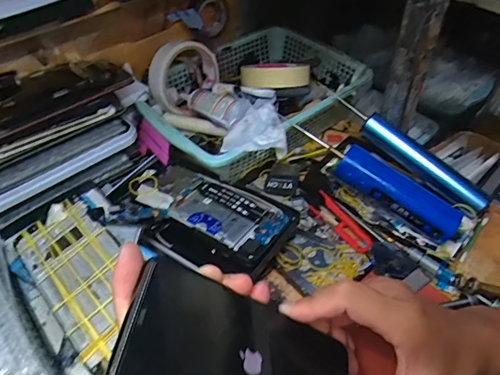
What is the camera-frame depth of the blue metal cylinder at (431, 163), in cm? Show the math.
Opposite edges: (365, 121), (484, 210)
True size across the line of sight ≈ 16.6 cm
Size in pixels = √((484 − 365)² + (210 − 121)²) = 149 px
Focal length ≈ 410 px
Distance = focal length × true size / size in pixels = 410 × 16.6 / 149 = 45.7 cm
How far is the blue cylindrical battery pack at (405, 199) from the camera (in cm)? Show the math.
Opposite edges: (342, 158), (457, 233)
True size across the line of sight ≈ 14.2 cm
Size in pixels = √((457 − 342)² + (233 − 158)²) = 137 px
Distance = focal length × true size / size in pixels = 410 × 14.2 / 137 = 42.5 cm
